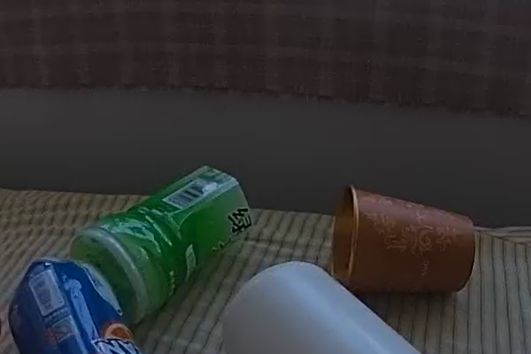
[request] Tap the brown paper cup @ <389, 242> on its side nearest the green bottle cup @ <149, 247>. Does it scoot left or right as the camera sees it?
[reply] right
[request] In the camera image, which way should you not move to go from the green bottle cup @ <149, 247> toward the brown paper cup @ <389, 242>, left or right?
[reply] left
